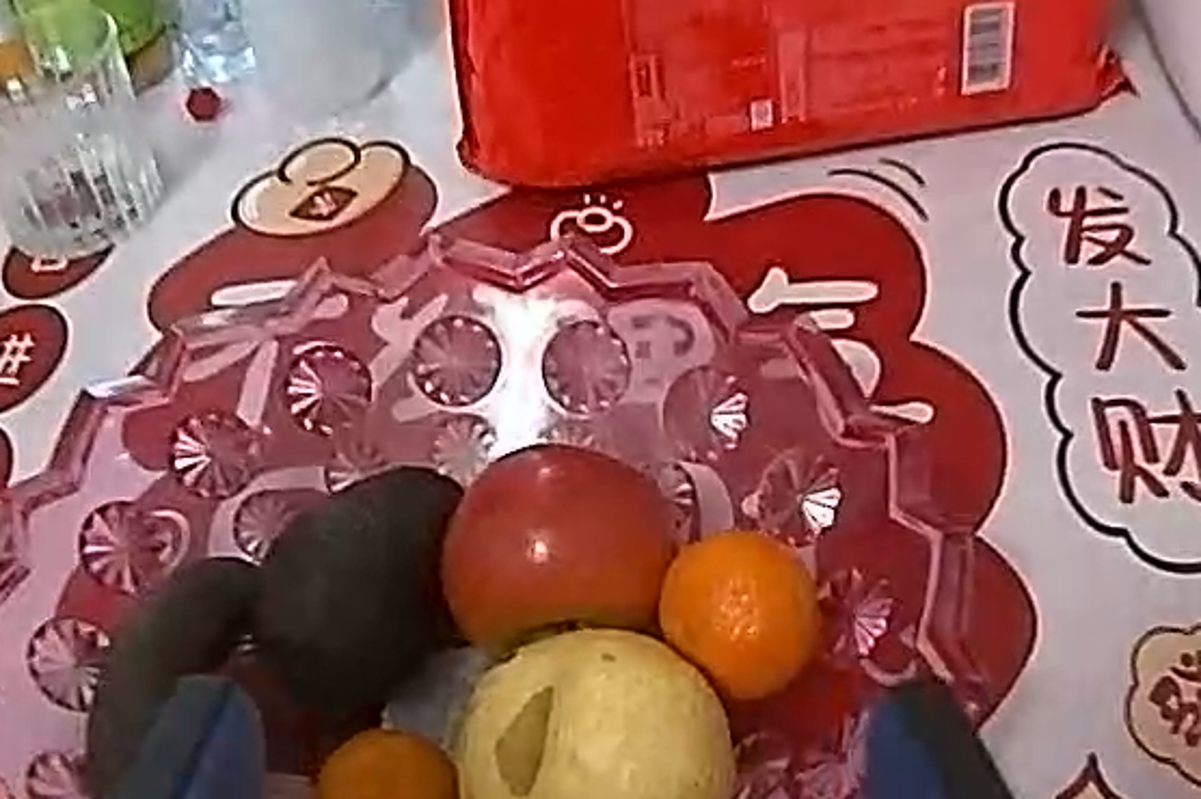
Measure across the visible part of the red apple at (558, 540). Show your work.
Actual size ≈ 6.3 cm
Edge pixels: (440, 555), (670, 527)
Apparent size = sqrt((670 - 440)^2 + (555 - 527)^2) = 232 px
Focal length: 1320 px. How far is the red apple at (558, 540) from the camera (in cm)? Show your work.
Distance = focal length * actual size / apparent size = 1320 * 6.3 / 232 = 35.8 cm
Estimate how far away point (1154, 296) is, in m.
0.475
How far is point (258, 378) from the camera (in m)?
0.417
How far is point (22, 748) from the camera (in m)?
0.324
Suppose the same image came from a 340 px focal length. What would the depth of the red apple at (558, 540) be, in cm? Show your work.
Distance = focal length * actual size / apparent size = 340 * 6.3 / 232 = 9.2 cm
